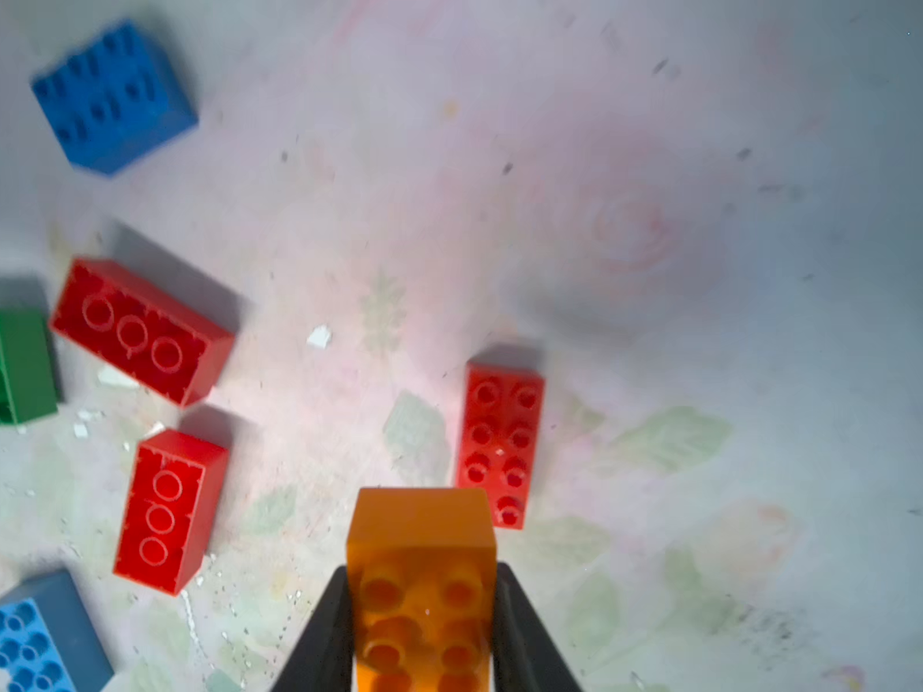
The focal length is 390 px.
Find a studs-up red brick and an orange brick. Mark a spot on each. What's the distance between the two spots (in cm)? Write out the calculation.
Studs-up red brick: at (505, 397), depth: about 16.0 cm
Orange brick: at (420, 549), depth: about 7.8 cm
Difference in the image plane: about 4.2 cm
Depth difference = 16.0 - 7.8 = 8.2 cm
Distance = sqrt(difference in the image plane^2 + depth difference^2) = sqrt(4.2^2 + 8.2^2) = 9.2 cm
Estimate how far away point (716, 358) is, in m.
0.17
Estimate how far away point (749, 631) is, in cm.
19.0
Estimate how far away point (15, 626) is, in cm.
18.7
